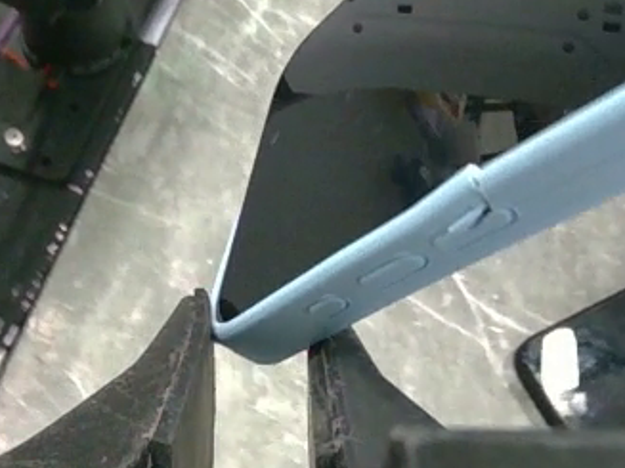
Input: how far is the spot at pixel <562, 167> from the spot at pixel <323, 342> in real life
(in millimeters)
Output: Around 49 millimeters.
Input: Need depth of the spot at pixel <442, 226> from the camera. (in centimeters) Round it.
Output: Roughly 10 centimeters from the viewpoint.
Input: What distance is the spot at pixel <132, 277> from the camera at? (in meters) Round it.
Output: 0.46 meters.
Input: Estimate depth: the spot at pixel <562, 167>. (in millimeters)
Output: I'd say 87 millimeters.
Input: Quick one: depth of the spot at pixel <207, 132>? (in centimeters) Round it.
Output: I'd estimate 51 centimeters.
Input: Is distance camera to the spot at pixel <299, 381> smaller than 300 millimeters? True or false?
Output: false
